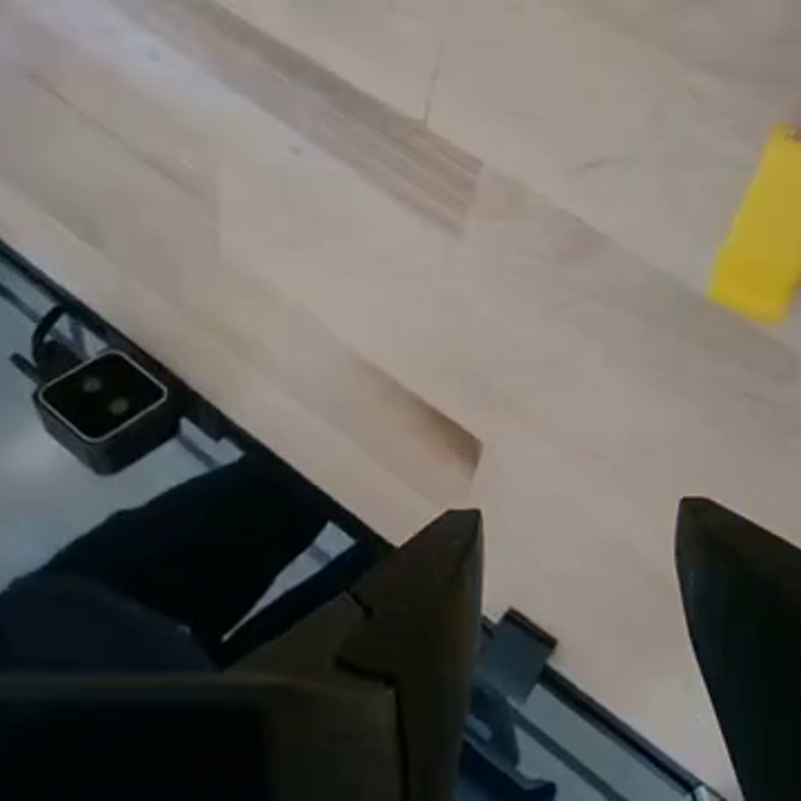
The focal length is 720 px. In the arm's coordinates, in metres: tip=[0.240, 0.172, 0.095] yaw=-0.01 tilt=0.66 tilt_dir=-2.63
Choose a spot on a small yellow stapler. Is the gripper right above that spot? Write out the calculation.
Small yellow stapler: pixel (782, 219)
Going straight down, the gripper lands at: (748, 312)
Gap right in the picture ~ 0.001 m
Gap up in the picture ~ 0.022 m
Picture right, in the arm's axes = (cos(yaw), sin(yaw)) = (cos(-0.01), sin(-0.01)) = (1.000, -0.010)
Picture up, in the arm's axes = (-sin(yaw), cos(yaw)) = (0.010, 1.000)
Move = gap right * picture right + gap up * picture up = 0.001 * (1.000, -0.010) + 0.022 * (0.010, 1.000) = (0.001, 0.022) m
New position = tip + move = (0.240, 0.172) + (0.001, 0.022) = (0.241, 0.194) m
Length of the move = sqrt(0.001**2 + 0.022**2) = 0.022 m
Lined up (within 0.02 m)? 0.022 >= 0.02, so no
